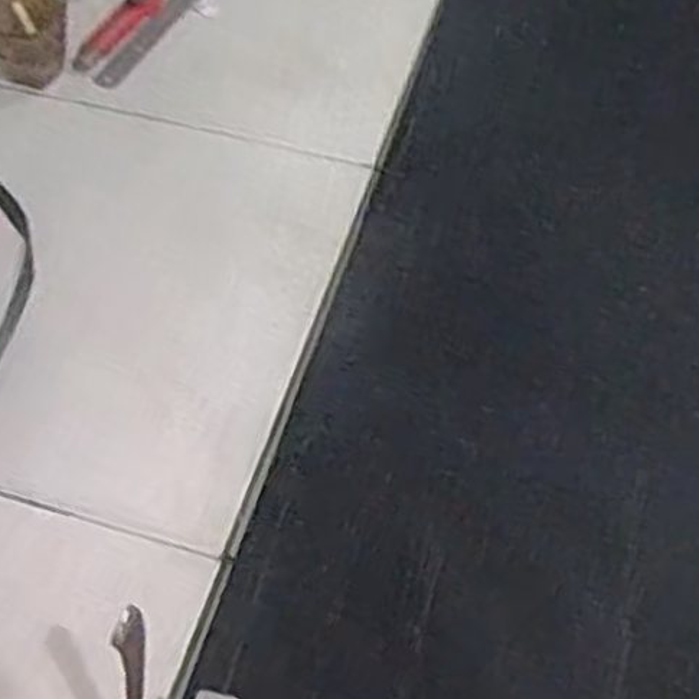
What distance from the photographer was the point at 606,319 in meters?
0.742

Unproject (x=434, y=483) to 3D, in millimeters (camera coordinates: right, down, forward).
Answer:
(56, 89, 666)

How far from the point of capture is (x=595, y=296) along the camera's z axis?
758mm

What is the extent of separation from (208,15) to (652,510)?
665mm

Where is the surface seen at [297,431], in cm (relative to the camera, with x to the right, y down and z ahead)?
(-3.6, 5.7, 69.2)

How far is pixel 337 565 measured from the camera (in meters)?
0.644

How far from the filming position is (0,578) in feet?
2.108

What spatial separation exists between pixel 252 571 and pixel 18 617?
0.155 m

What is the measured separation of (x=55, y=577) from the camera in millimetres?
647

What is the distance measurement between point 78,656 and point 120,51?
62.3 centimetres

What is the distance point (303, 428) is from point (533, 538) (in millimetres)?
170

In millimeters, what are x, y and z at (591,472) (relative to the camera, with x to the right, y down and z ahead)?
(159, 81, 669)

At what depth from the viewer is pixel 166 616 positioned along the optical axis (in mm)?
631

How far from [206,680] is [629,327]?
0.387 meters

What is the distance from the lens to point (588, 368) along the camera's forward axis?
70.9 cm

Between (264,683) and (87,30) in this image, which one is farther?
(87,30)

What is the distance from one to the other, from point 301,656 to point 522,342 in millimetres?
271

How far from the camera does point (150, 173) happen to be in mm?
881

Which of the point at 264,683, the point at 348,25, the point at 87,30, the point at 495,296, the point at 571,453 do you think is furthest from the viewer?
the point at 348,25

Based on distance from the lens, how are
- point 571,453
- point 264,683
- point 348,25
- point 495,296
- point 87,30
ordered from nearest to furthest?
point 264,683 < point 571,453 < point 495,296 < point 87,30 < point 348,25

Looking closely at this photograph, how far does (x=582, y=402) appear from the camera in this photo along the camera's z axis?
69.1cm

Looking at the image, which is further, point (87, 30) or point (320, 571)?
point (87, 30)
